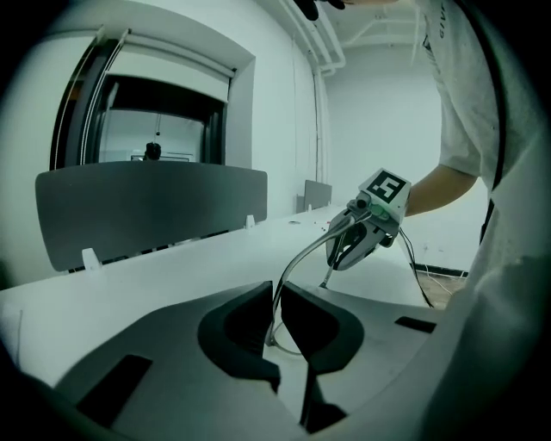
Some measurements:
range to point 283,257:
0.33m.
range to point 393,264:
0.27m.
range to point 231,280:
0.24m.
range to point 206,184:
0.40m.
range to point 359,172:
1.45m.
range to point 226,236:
0.47m.
